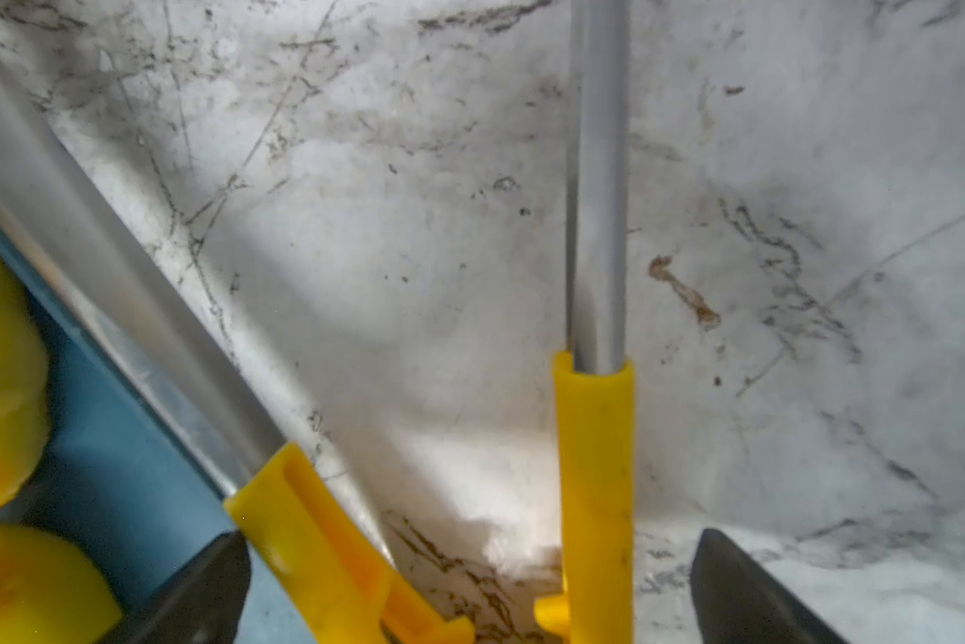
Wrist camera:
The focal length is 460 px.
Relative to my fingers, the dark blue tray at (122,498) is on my left.
